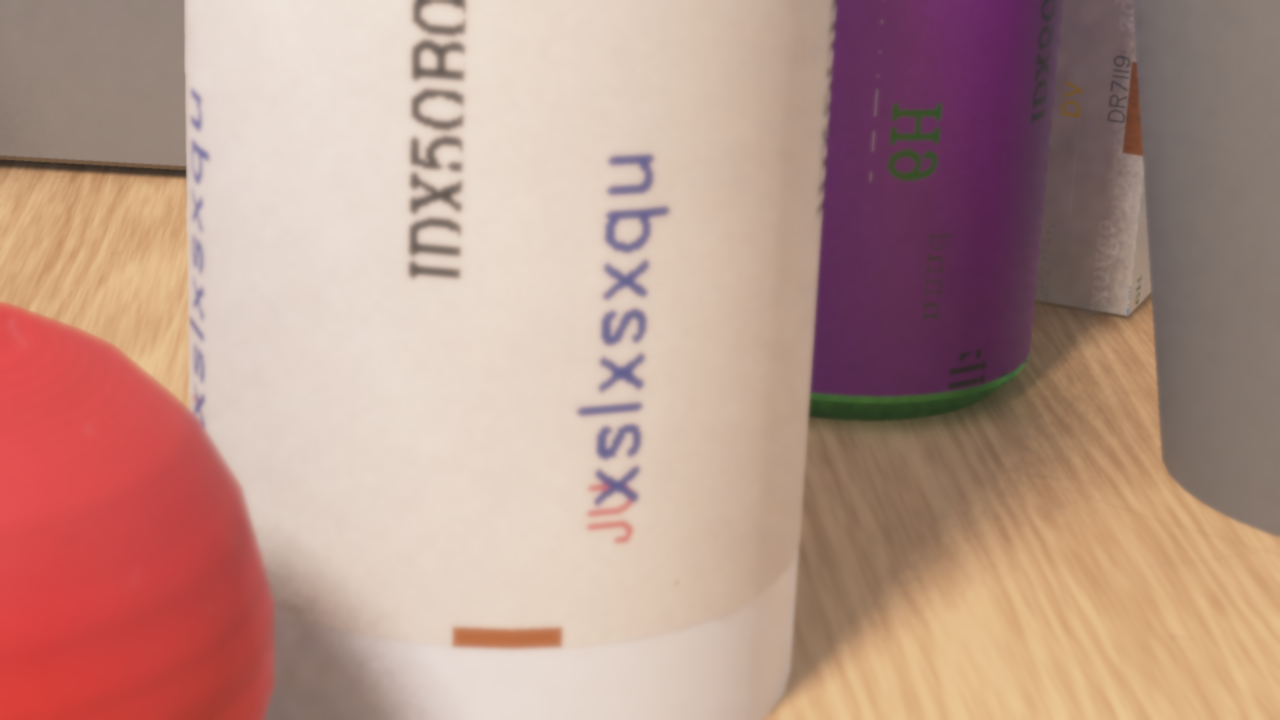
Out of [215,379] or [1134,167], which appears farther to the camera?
[1134,167]

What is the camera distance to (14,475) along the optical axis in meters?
0.198

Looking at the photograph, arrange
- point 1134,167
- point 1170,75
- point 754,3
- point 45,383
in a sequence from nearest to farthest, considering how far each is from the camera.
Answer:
1. point 45,383
2. point 754,3
3. point 1170,75
4. point 1134,167

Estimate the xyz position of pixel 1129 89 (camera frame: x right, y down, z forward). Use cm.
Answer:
(7.3, -4.0, 39.9)

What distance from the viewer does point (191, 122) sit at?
0.260 meters

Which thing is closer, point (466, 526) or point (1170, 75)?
point (466, 526)

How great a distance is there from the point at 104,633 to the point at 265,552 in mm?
62

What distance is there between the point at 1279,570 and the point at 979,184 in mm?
66

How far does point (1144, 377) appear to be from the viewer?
0.384 meters

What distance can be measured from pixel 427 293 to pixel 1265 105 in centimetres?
11.4

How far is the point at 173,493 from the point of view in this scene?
0.208 meters

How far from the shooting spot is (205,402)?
26.5cm

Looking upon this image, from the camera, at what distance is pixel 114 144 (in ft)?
1.503

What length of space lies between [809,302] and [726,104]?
1.18 inches

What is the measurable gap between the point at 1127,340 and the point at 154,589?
227 millimetres

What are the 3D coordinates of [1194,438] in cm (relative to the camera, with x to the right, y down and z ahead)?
(7.0, 1.0, 33.7)

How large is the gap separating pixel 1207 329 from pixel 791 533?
3.08 inches

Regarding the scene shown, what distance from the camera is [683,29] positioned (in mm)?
240

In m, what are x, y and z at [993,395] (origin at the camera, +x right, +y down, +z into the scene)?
(0.049, 0.005, 0.374)

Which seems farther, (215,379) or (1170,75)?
(1170,75)

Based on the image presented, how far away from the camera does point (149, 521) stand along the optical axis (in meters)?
0.204

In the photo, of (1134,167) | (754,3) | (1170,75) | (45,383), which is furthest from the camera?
(1134,167)

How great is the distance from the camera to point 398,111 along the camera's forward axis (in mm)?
239
